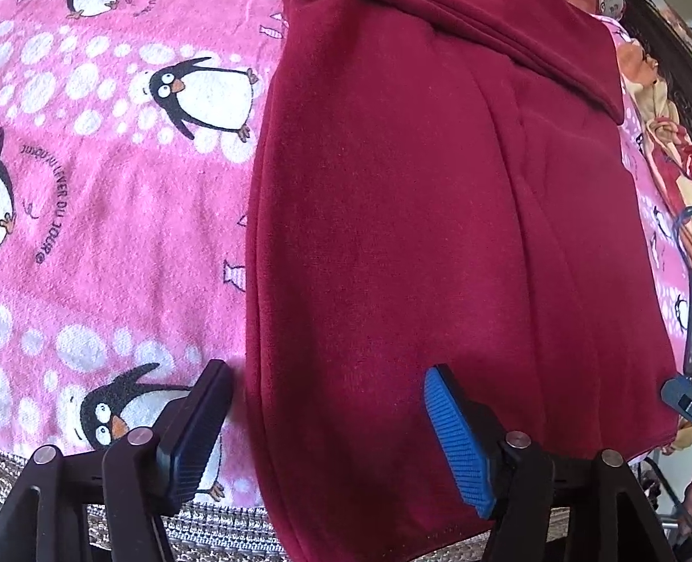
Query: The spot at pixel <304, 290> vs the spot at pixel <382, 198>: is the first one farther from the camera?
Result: No
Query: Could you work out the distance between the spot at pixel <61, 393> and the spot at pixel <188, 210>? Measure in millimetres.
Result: Approx. 83 millimeters
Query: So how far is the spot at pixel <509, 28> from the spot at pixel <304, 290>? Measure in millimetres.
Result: Approx. 282 millimeters
